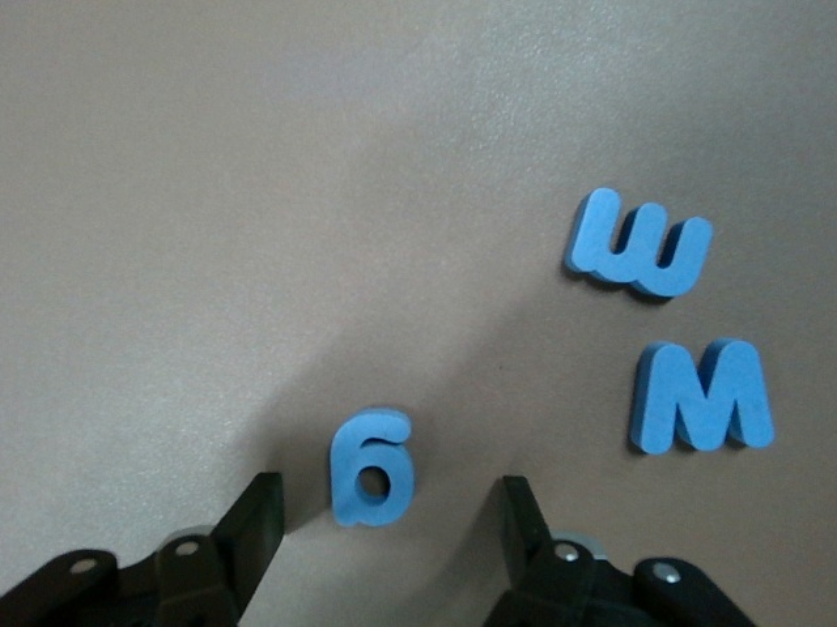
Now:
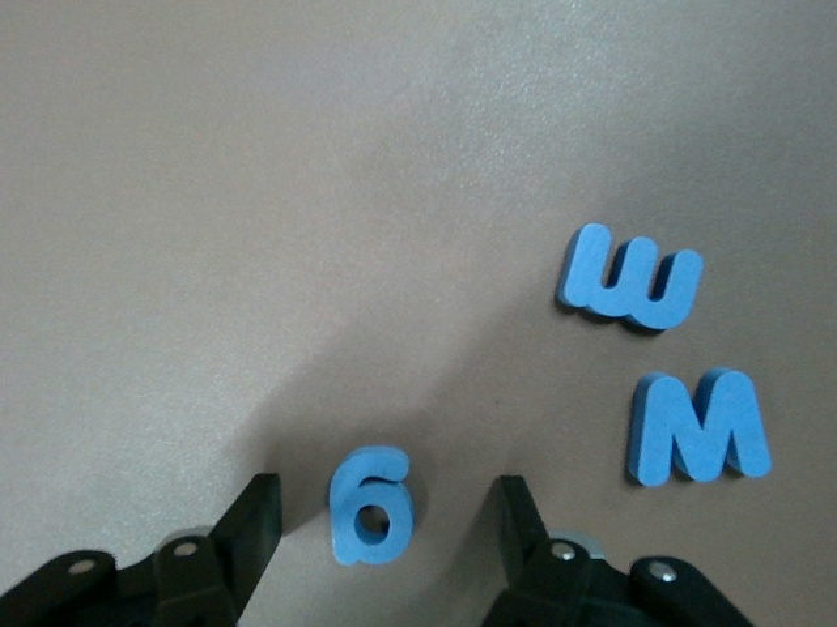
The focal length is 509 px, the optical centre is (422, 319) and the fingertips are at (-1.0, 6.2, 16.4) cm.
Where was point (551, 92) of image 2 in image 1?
[564, 55]
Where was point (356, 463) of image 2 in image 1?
[357, 423]
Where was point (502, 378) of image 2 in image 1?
[507, 343]
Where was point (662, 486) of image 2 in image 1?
[664, 455]
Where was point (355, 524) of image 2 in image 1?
[355, 485]
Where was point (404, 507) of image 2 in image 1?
[405, 470]
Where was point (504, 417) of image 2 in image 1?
[507, 382]
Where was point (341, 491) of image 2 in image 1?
[342, 454]
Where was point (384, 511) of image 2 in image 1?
[385, 473]
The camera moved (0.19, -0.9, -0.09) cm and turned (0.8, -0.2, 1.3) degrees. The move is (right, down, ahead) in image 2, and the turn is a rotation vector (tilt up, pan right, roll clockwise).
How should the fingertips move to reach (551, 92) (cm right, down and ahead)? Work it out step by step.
In image 1: (564, 55)
Lens distortion: small
With the camera's turn undone = (564, 55) rotated by (-0.8, 0.2, -1.3) degrees = (559, 61)
Parallax in y = 61 − 92 = -31 px
Pixels from centre = 61 − 319 = -258 px
Depth = (focal length × move down − pixels from centre × move ahead) ÷ parallax = (509 × (-0.9) − (-258) × (-0.09)) ÷ (-31) = (-458.1 − 23.22) ÷ (-31) = -481.32 ÷ (-31) = 15.5 cm
Right of the camera = (x − centre x) × depth ÷ focal length = (551 − 422) × 15.5 ÷ 509 = 3.9 cm
Down from the camera = (y − centre y) × depth ÷ focal length = (92 − 319) × 15.5 ÷ 509 = -6.9 cm
From the fingertips = (right, down, depth) − fingertips = (3.9, -6.9, 15.5) − (-1.0, 6.2, 16.4) = (4.9, -13.1, -0.9) cm
Between the fingers? no
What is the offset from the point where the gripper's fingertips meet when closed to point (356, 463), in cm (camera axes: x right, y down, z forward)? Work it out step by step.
In image 1: (357, 423)
Lens distortion: small
With the camera's turn undone = (357, 423) rotated by (-0.8, 0.2, -1.3) degrees = (361, 432)
Parallax in y = 432 − 463 = -31 px
Pixels from centre = 432 − 319 = 113 px
Depth = (focal length × move down − pixels from centre × move ahead) ÷ parallax = (509 × (-0.9) − 113 × (-0.09)) ÷ (-31) = (-458.1 − (-10.17)) ÷ (-31) = -447.93 ÷ (-31) = 14.4 cm
Right of the camera = (x − centre x) × depth ÷ focal length = (356 − 422) × 14.4 ÷ 509 = -1.9 cm
Down from the camera = (y − centre y) × depth ÷ focal length = (463 − 319) × 14.4 ÷ 509 = 4.1 cm
From the fingertips = (right, down, depth) − fingertips = (-1.9, 4.1, 14.4) − (-1.0, 6.2, 16.4) = (-0.9, -2.1, -2.0) cm
Between the fingers? no
